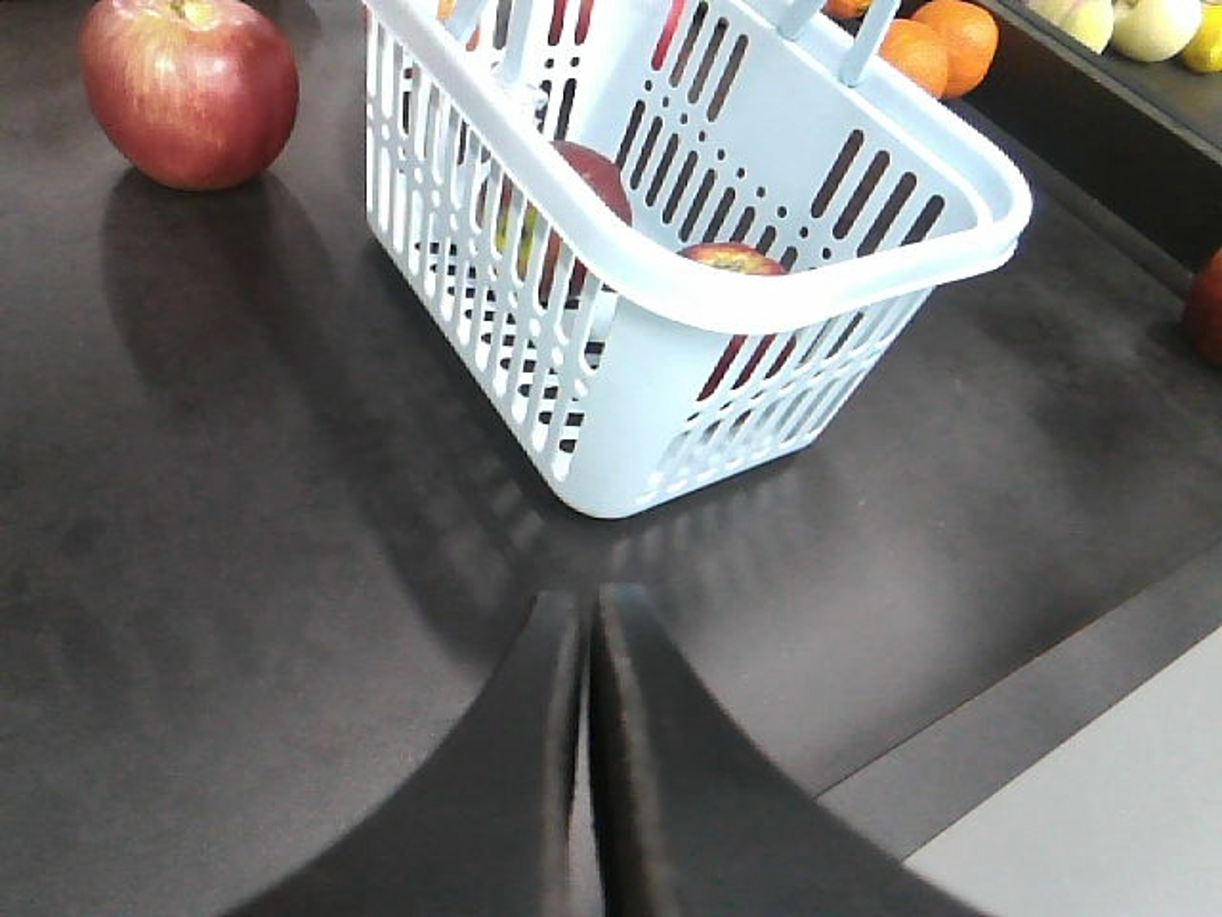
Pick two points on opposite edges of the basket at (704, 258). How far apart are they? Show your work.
Real size ≈ 26.3 cm
Edges: (392, 258), (1007, 258)
Size in the image = 1007 - 392 = 615 px
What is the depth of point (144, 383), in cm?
38.7
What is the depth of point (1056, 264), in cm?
64.4
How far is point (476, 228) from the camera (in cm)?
37.4
